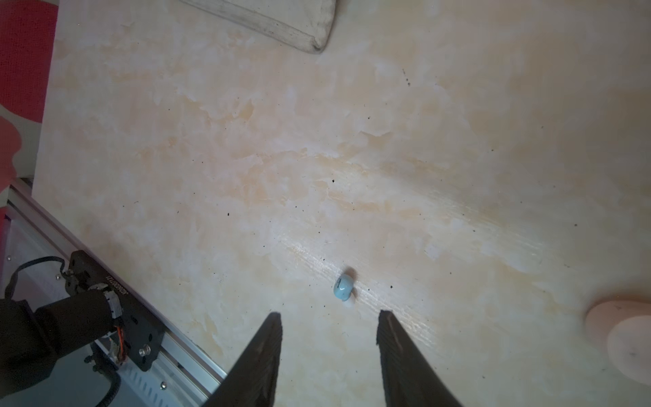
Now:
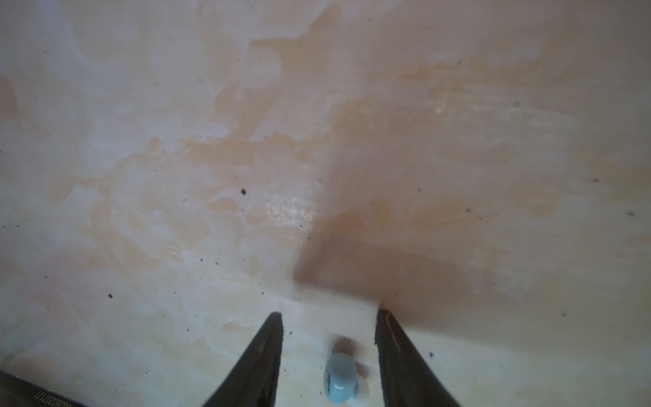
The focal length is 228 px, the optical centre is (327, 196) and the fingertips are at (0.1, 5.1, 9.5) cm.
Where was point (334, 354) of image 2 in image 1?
[344, 274]
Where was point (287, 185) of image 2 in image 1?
[353, 184]
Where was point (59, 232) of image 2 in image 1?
[224, 171]
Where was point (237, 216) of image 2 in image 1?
[325, 191]
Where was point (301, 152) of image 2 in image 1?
[364, 173]
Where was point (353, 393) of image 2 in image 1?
[348, 296]
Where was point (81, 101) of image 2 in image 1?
[281, 124]
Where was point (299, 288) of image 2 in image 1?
[339, 234]
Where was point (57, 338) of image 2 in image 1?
[166, 234]
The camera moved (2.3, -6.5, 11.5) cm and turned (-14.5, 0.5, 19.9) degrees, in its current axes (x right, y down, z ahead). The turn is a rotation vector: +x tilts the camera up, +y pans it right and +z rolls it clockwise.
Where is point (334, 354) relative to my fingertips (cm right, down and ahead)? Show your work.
Match in image 1: (344, 274)
Lens distortion: small
Corrected for the turn = (344, 274) rotated by (14.5, -0.5, -19.9) degrees = (356, 205)
Parallax in y = 205 - 354 = -149 px
Pixels from centre = 205 - 196 = 9 px
Depth = (focal length * move down - pixels from centre * move ahead) / parallax = (228 * (-6.5) - 9 * 11.5) / (-149) = (-1482 - 103.5) / (-149) = -1585.5 / (-149) = 10.6 cm
Right of the camera: about 0.3 cm
Down from the camera: about 6.9 cm
Offset = (right, down, depth) - fingertips = (0.3, 6.9, 10.6) - (0.1, 5.1, 9.5) = (0.2, 1.8, 1.1) cm
Would the fingertips close on that exact spot? no
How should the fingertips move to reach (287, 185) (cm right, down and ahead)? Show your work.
Match in image 1: (353, 184)
Lens distortion: small
Corrected for the turn = (353, 184) rotated by (14.5, -0.5, -19.9) degrees = (336, 117)
Parallax in y = 117 - 185 = -68 px
Pixels from centre = 117 - 196 = -79 px
Depth = (focal length * move down - pixels from centre * move ahead) / parallax = (228 * (-6.5) - (-79) * 11.5) / (-68) = (-1482 - (-908.5)) / (-68) = -573.5 / (-68) = 8.4 cm
Right of the camera = (x - centre x) * depth / focal length = (287 - 327) * 8.4 / 228 = -1.5 cm
Down from the camera = (y - centre y) * depth / focal length = (185 - 196) * 8.4 / 228 = -0.4 cm
Offset = (right, down, depth) - fingertips = (-1.5, -0.4, 8.4) - (0.1, 5.1, 9.5) = (-1.6, -5.5, -1.1) cm
Would the fingertips close on that exact spot? no
